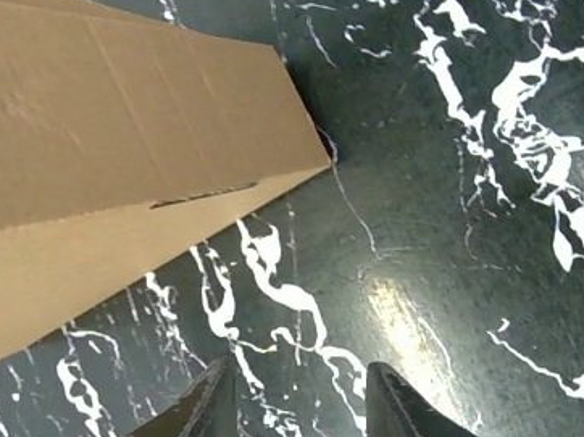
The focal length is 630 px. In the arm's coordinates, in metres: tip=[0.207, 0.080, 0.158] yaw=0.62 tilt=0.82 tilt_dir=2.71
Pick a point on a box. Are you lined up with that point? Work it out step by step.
Box: at (8, 147)
Spot straight below the gripper: (464, 285)
Error right in the picture ≈ -0.061 m
Error up in the picture ≈ 0.054 m
Picture right, in the arm's axes = (cos(yaw), sin(yaw)) = (cos(0.62), sin(0.62)) = (0.814, 0.581)
Picture up, in the arm's axes = (-sin(yaw), cos(yaw)) = (-0.581, 0.814)
Move = error right × picture right + error up × picture up = -0.061 × (0.814, 0.581) + 0.054 × (-0.581, 0.814) = (-0.081, 0.009) m
Target = tip + move = (0.207, 0.080) + (-0.081, 0.009) = (0.126, 0.089) m
Distance to move = √((-0.081)² + 0.009²) = 0.081 m
Lined up (within 0.02 m)? 0.081 ≥ 0.02, so no
